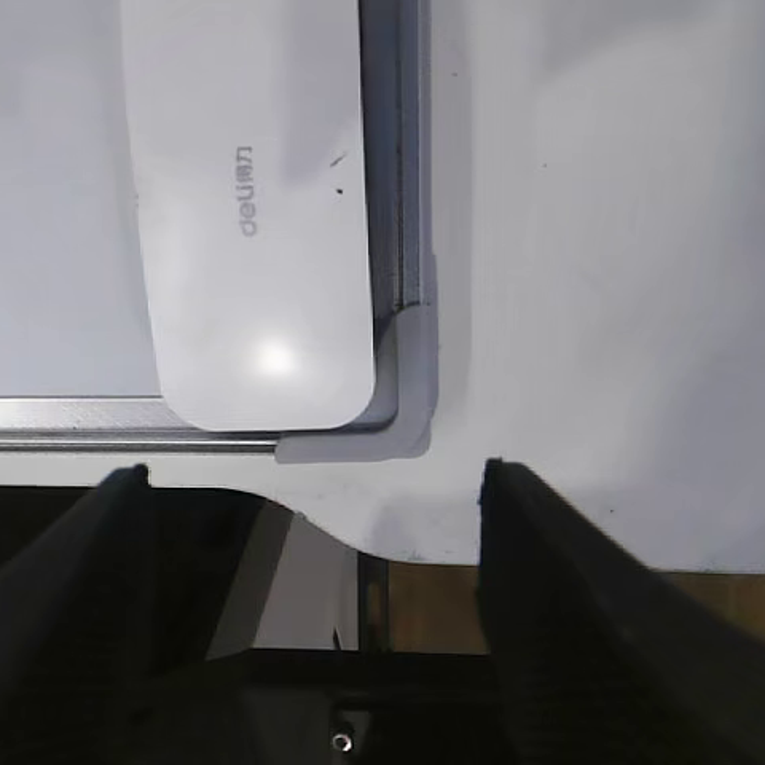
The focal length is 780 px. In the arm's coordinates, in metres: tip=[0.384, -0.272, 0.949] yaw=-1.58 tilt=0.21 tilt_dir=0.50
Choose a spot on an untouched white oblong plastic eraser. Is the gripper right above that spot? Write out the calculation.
Untouched white oblong plastic eraser: pixel (255, 209)
Where the gripper would land: (342, 362)
Offset right in the picture ≈ -0.022 m
Offset up in the picture ≈ 0.041 m
Picture right, in the arm's axes = (cos(yaw), sin(yaw)) = (cos(-1.58), sin(-1.58)) = (-0.009, -1.000)
Picture up, in the arm's axes = (-sin(yaw), cos(yaw)) = (1.000, -0.009)
Move = offset right * picture right + offset up * picture up = -0.022 * (-0.009, -1.000) + 0.041 * (1.000, -0.009) = (0.041, 0.022) m
Target = tip + move = (0.384, -0.272) + (0.041, 0.022) = (0.425, -0.250) m
Length of the move = sqrt(0.041^2 + 0.022^2) = 0.047 m
Lined up (within 0.02 m)? 0.047 >= 0.02, so no
